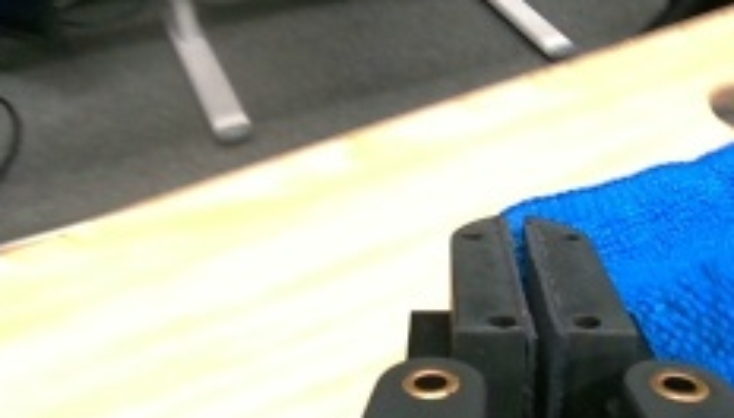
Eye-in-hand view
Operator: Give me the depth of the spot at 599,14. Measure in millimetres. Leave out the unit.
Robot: 1676
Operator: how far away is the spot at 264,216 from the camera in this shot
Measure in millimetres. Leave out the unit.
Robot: 323
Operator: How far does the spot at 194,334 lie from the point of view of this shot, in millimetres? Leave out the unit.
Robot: 280
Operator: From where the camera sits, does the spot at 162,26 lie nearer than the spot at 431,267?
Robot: no
